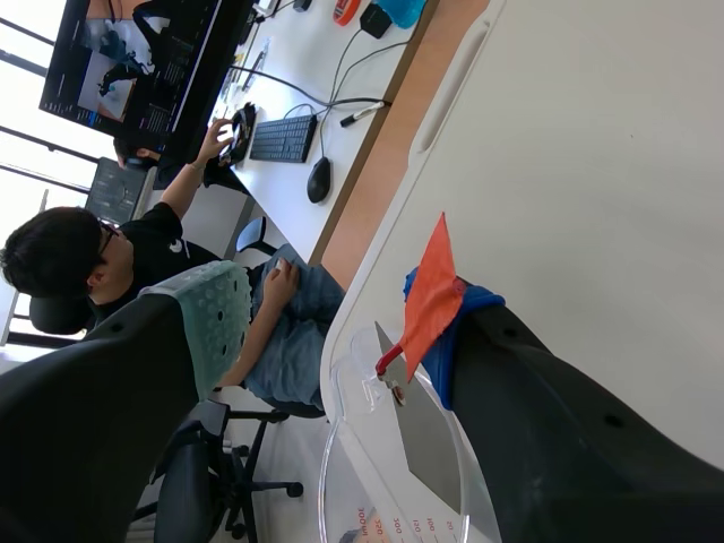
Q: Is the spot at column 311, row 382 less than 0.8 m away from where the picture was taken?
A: No.
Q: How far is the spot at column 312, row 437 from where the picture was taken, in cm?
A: ~193.6 cm.
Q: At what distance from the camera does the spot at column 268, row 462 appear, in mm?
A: ~2198 mm.
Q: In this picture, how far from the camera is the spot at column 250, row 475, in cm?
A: ~219.4 cm.
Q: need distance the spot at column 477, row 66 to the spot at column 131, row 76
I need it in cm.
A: ~106.7 cm.
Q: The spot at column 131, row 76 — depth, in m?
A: ~1.082 m.
